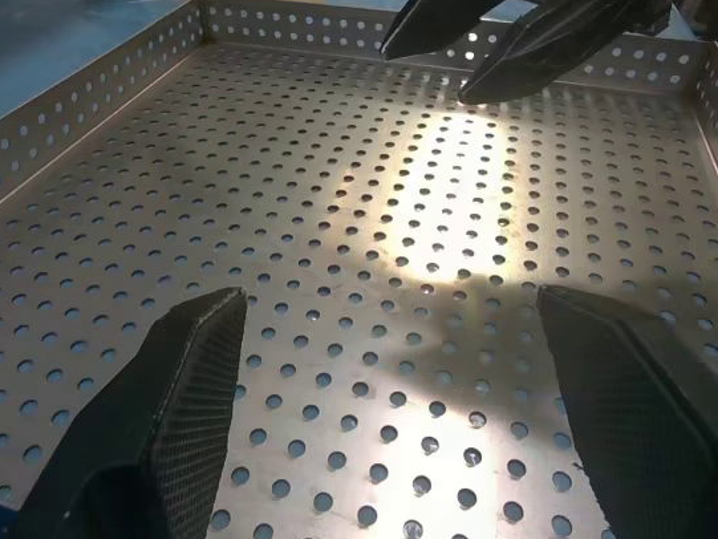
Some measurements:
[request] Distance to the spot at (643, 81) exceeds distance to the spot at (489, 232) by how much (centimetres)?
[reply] ~11.5 centimetres
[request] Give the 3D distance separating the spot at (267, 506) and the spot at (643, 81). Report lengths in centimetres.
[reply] ~39.0 centimetres
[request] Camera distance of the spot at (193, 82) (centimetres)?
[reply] ~40.1 centimetres
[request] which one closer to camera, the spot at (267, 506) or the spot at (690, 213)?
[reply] the spot at (267, 506)
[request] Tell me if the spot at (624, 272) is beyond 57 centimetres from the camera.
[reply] no
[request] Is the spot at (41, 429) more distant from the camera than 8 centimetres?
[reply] yes
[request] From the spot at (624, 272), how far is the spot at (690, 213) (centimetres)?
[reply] ~7.2 centimetres
